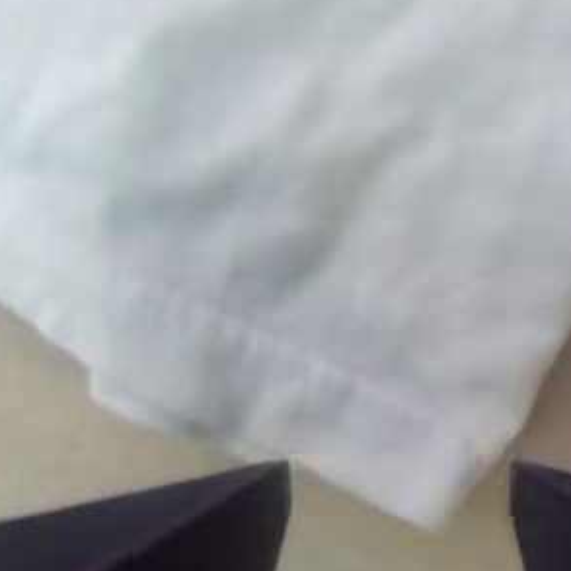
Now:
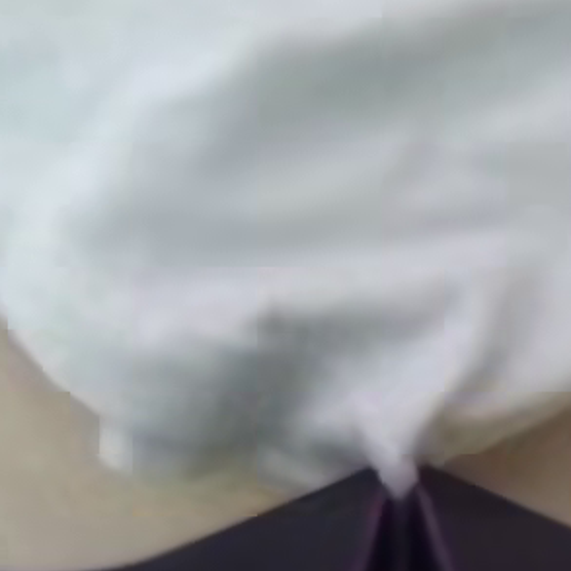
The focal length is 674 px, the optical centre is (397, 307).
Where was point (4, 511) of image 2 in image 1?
[20, 469]
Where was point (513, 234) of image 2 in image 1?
[408, 141]
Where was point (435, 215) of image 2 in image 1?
[335, 136]
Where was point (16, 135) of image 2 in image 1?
out of view
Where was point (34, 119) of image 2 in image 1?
out of view
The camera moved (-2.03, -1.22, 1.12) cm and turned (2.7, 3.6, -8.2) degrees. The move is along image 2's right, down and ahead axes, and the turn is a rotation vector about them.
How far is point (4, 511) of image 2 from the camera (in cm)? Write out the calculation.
In image 1: (20, 469)
Lens distortion: too large to triangulate
Depth by eye ≈ 12.0 cm
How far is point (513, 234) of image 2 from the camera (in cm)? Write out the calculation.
In image 1: (408, 141)
Lens distortion: small
Corrected for the turn = (408, 141) rotated by (-2.7, -3.6, 8.2) degrees = (387, 174)
Shift in x = 387 - 513 = -126 px
Pixels from centre = 387 - 397 = -10 px
Depth = (focal length * move right - pixels from centre * move ahead) / shift = (674 * (-2.03) - (-10) * 1.12) / (-126) = (-1368.22 - (-11.2)) / (-126) = -1357.02 / (-126) = 10.8 cm
